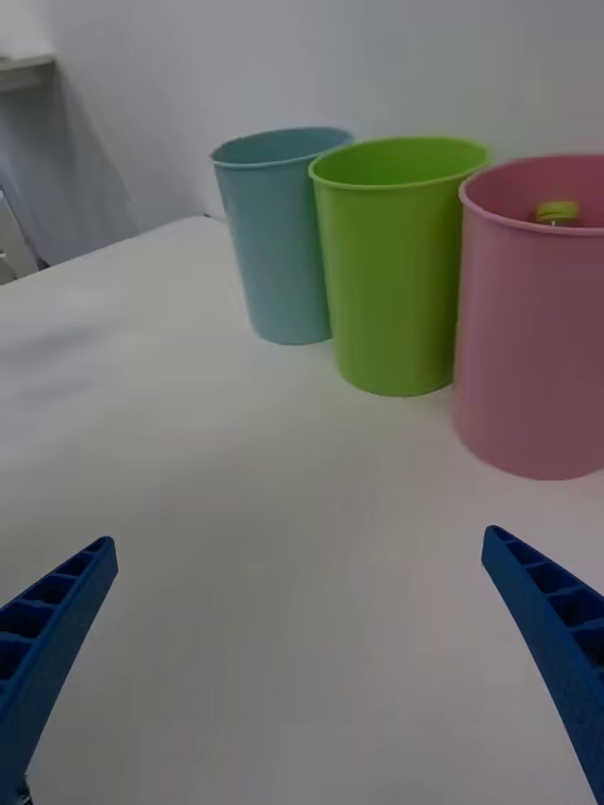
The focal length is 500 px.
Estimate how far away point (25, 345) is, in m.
0.732
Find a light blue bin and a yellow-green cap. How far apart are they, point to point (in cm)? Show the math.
Light blue bin: pixel (279, 234), depth ≈ 54.5 cm
Yellow-green cap: pixel (556, 211), depth ≈ 40.5 cm
Gap in the image plane ≈ 23.5 cm
Depth gap = 54.5 − 40.5 = 14.0 cm
Distance = √(gap in the image plane² + depth gap²) = √(23.5² + 14.0²) = 27.4 cm
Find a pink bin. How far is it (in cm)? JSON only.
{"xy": [535, 315], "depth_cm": 33.9}
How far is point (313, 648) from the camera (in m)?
0.342
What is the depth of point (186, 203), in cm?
109.3
